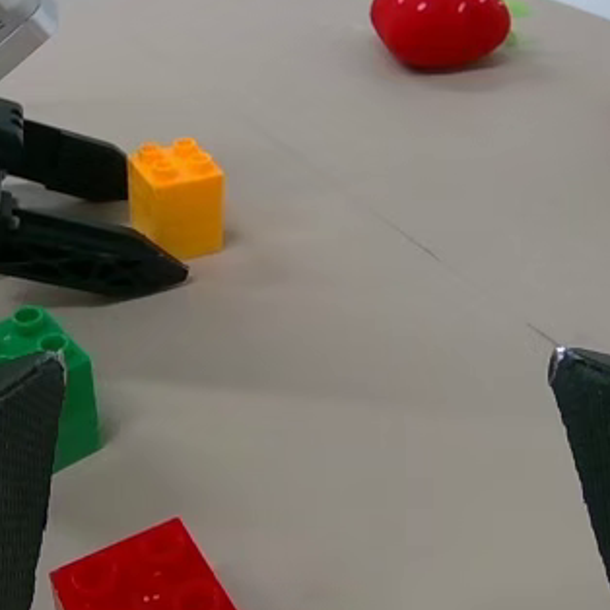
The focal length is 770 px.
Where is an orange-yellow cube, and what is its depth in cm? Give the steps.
Pixel: (173, 181)
Edges: (176, 142), (176, 255)
Size in pixels = 255 - 142 = 113 px
True size ~ 4.7 cm
Depth = focal length * true size / size in pixels = 770 * 4.7 / 113 = 32.0 cm
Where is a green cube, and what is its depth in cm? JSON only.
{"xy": [26, 333], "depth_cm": 21.8}
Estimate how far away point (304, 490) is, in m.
0.223
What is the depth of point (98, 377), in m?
0.258
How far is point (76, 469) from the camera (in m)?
0.229
